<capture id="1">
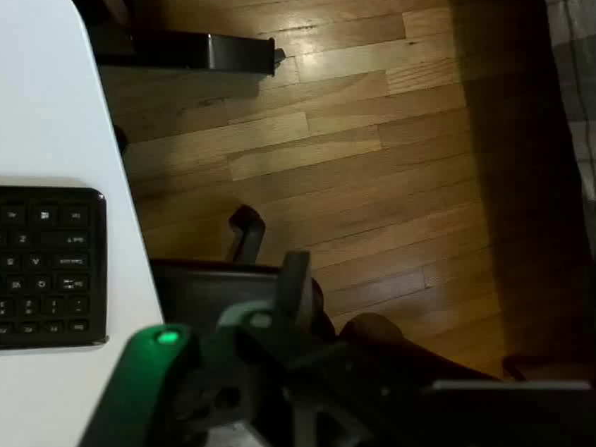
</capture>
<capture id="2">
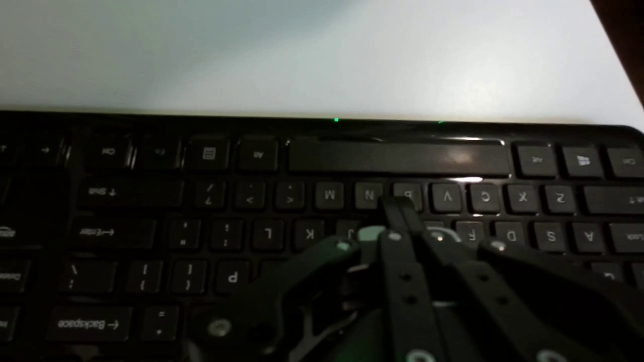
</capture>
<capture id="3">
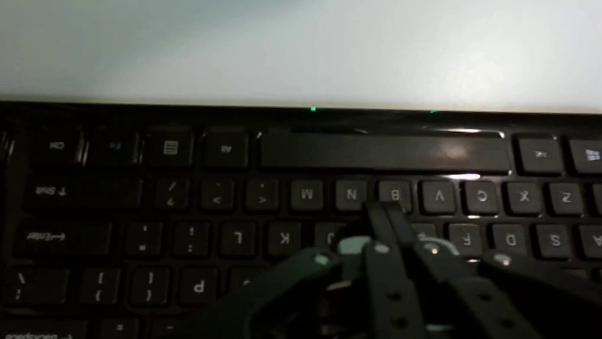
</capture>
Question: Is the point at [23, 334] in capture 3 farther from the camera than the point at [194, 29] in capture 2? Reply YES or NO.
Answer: NO

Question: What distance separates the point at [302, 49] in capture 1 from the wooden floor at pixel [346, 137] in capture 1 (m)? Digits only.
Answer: 0.24

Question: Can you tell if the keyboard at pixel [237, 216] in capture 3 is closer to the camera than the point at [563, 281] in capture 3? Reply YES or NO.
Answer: NO

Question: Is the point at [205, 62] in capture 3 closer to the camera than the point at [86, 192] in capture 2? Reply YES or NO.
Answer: NO

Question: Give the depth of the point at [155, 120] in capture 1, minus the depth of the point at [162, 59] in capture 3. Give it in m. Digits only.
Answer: 0.98

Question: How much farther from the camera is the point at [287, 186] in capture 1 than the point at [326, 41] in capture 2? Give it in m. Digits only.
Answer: 1.05

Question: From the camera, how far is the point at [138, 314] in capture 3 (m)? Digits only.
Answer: 0.17

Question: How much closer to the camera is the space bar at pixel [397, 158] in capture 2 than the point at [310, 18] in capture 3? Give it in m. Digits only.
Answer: 0.05

